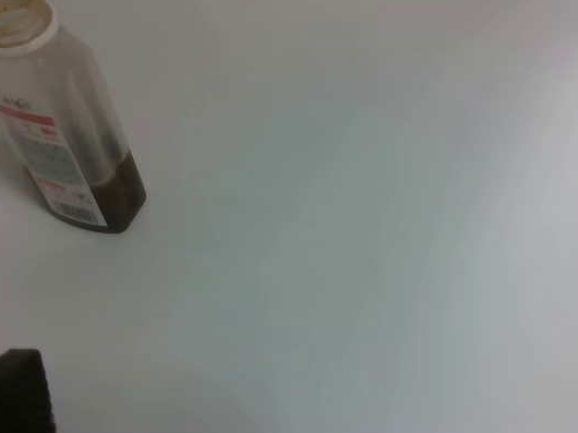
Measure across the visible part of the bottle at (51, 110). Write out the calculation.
Real span ~ 6.2 cm
Edge pixels: (5, 137), (103, 81)
Span in the image = sqrt((103 - 5)**2 + (137 - 81)**2) = 113 px
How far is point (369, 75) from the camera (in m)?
0.532
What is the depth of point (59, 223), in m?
0.430
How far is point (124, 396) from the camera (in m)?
0.360
